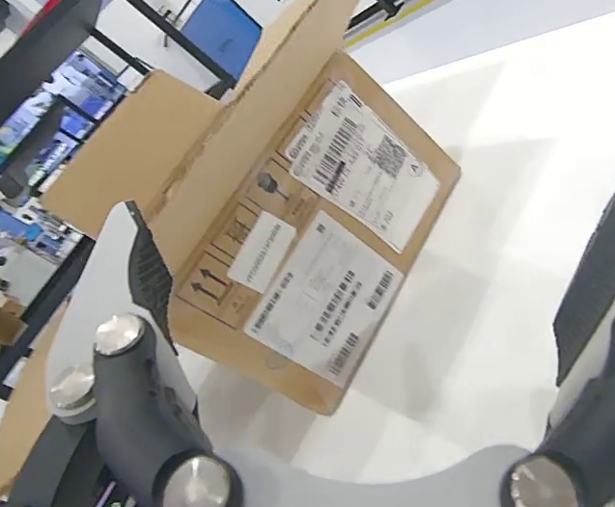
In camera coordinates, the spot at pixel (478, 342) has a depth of 11.6 inches.
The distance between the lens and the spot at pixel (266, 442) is 16.6 inches.
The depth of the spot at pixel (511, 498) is 2.3 inches.
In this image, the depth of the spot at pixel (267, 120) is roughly 11.4 inches.
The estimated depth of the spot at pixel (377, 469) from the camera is 12.4 inches.
